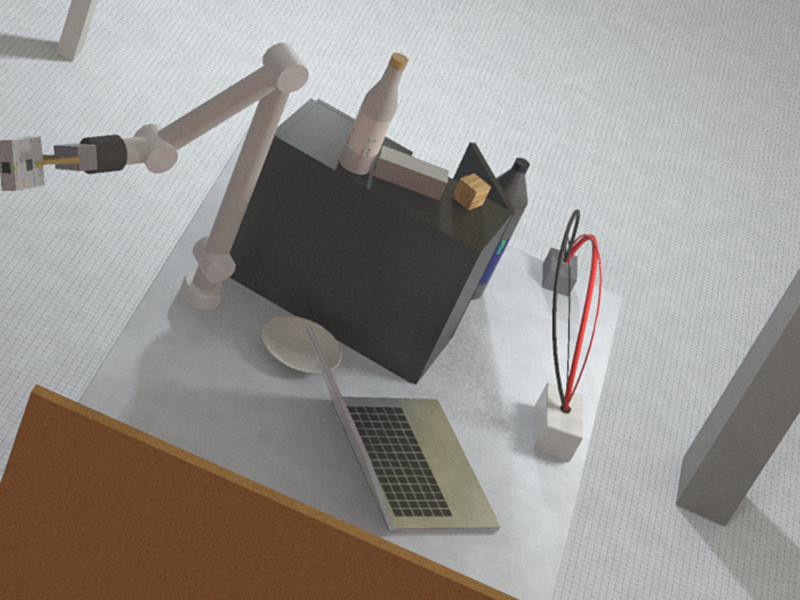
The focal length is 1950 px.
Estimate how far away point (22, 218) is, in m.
4.698
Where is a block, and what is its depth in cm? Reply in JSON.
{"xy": [411, 173], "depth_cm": 344.0}
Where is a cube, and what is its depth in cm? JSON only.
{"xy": [471, 191], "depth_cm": 346.2}
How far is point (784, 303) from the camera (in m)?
4.543
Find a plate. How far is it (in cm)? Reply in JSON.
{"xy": [297, 344], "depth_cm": 352.7}
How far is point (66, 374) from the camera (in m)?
4.323
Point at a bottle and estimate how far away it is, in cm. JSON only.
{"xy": [373, 119], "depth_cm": 337.0}
